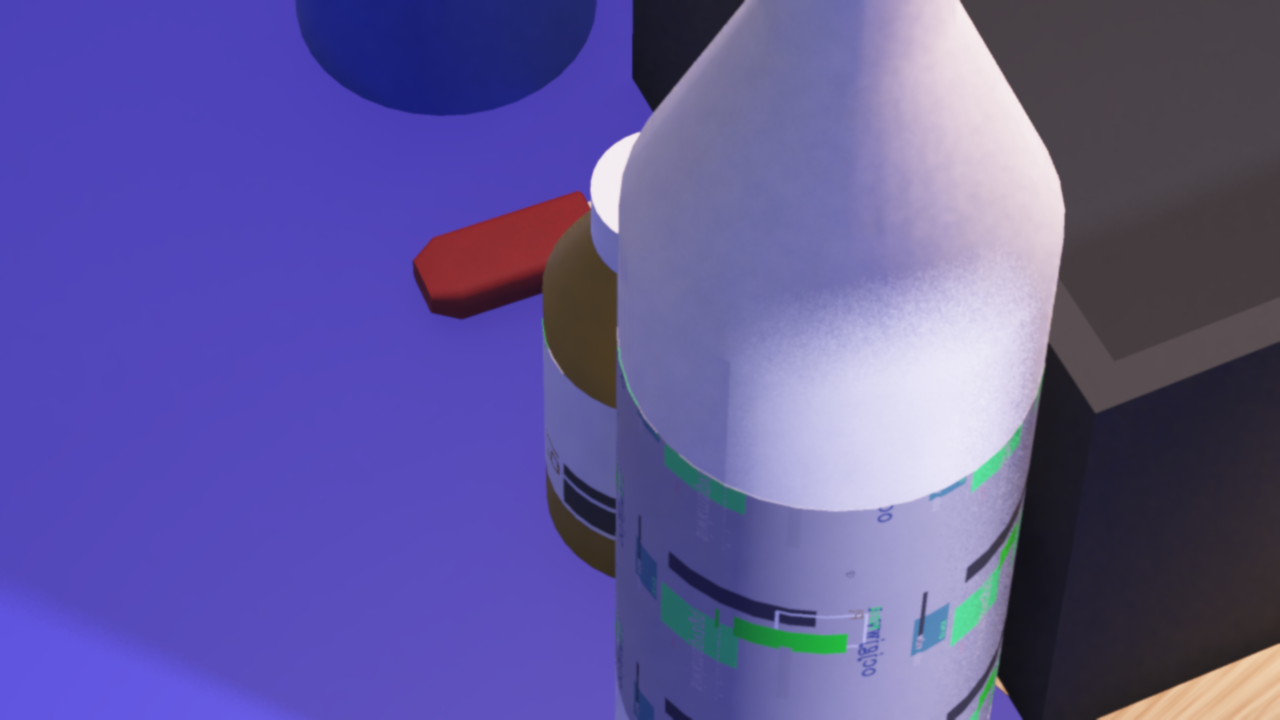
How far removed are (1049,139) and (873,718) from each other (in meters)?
0.22

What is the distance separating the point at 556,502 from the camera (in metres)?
0.85

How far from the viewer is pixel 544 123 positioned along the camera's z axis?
92.7cm

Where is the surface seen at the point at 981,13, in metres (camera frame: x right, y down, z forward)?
(0.081, -0.082, 0.944)

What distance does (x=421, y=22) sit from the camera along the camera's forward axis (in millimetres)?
902

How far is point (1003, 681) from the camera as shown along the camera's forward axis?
2.743ft

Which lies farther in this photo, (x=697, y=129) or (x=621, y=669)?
(x=621, y=669)

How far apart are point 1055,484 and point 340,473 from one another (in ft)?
0.58

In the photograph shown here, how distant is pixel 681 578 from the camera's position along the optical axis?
72.0 centimetres

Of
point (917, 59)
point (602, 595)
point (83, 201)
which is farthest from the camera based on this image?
point (83, 201)

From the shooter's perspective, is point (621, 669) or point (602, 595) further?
point (602, 595)

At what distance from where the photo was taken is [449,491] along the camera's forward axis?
866mm

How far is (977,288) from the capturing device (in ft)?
2.14

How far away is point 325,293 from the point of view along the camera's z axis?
897 millimetres

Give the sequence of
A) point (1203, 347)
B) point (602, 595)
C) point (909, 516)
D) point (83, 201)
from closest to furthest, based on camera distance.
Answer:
point (909, 516) < point (1203, 347) < point (602, 595) < point (83, 201)

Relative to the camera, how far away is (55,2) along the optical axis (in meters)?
0.95

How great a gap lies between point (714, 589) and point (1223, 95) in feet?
0.88

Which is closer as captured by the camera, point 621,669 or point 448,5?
point 621,669

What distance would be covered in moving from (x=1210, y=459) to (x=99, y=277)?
0.888 feet

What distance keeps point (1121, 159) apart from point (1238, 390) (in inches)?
6.93

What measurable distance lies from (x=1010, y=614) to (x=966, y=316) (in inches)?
6.89

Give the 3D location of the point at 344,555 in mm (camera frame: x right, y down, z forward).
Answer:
(-64, 42, 856)

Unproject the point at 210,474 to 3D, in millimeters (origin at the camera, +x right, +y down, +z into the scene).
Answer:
(-94, 25, 868)
